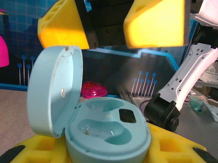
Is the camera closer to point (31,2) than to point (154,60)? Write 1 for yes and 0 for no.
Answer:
1
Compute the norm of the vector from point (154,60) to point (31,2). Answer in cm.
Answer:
57.7 centimetres
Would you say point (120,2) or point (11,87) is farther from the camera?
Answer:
point (11,87)
